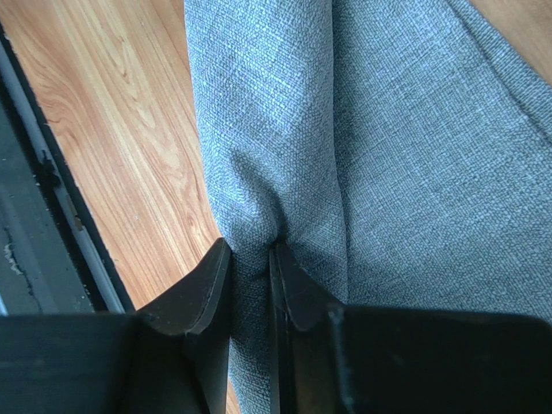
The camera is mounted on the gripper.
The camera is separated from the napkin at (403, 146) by 13 cm.
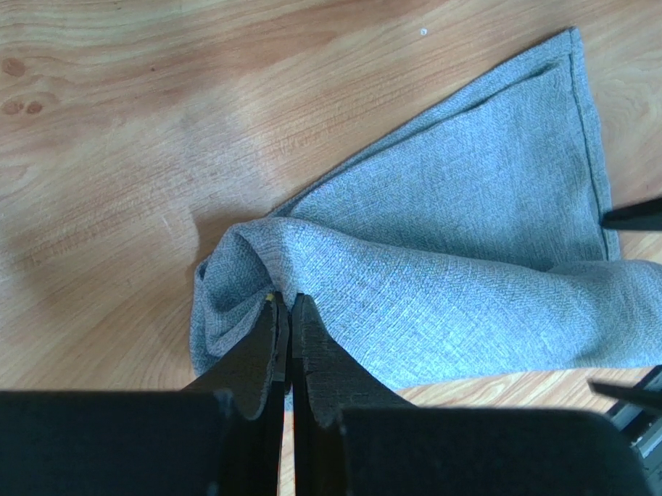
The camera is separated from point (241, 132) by 16 cm.
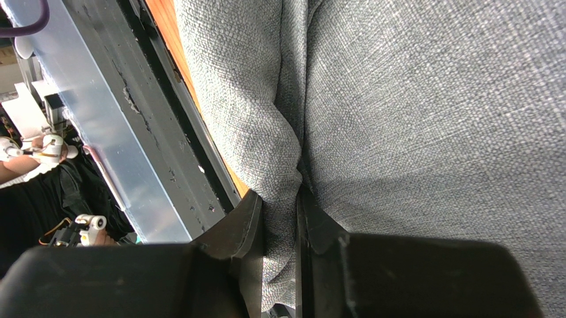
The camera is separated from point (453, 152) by 9 cm.
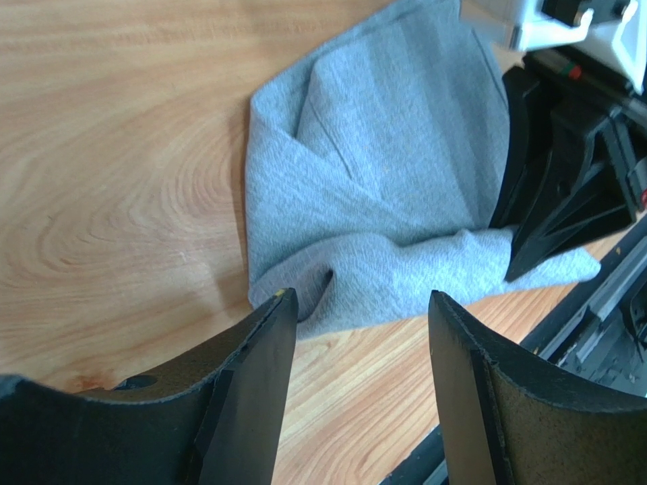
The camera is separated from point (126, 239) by 17 cm.
